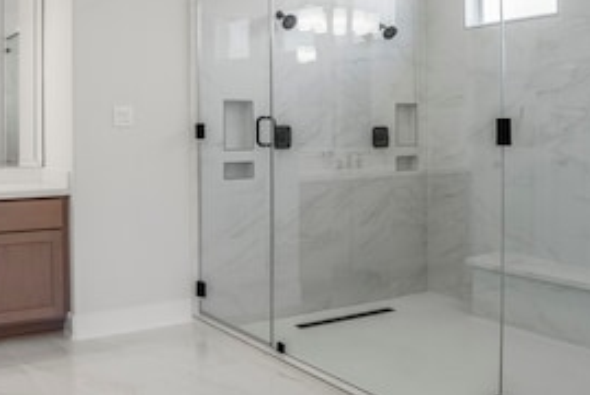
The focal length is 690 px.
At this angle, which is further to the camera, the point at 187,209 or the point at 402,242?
the point at 187,209

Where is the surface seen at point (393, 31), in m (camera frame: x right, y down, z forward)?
(0.44, -0.78, 3.28)

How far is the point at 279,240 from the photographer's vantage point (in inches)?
154

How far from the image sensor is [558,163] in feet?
8.63

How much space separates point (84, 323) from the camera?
151 inches

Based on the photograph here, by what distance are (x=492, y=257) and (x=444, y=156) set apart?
0.47 metres

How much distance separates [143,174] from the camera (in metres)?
4.00

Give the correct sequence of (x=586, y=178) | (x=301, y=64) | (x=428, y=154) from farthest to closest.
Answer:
(x=301, y=64), (x=428, y=154), (x=586, y=178)

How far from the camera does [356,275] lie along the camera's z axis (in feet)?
11.9

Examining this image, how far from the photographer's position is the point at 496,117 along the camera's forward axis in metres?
2.76

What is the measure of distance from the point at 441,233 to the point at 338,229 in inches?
29.2

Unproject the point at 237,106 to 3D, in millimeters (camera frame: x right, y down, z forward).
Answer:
(-341, -532, 3981)

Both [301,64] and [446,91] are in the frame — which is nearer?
[446,91]

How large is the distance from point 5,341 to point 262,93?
1.99 meters

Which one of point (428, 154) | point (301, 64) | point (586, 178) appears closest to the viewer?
point (586, 178)

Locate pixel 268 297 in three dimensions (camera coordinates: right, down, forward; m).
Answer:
(-0.17, 0.54, 3.91)

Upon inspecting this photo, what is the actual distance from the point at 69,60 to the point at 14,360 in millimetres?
1634

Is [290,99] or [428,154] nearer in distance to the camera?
[428,154]

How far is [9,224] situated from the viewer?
360cm

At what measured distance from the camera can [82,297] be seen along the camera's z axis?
382 cm

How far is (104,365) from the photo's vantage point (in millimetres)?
3451

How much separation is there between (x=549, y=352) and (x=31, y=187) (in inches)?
106

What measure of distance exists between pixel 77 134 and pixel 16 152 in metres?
0.62
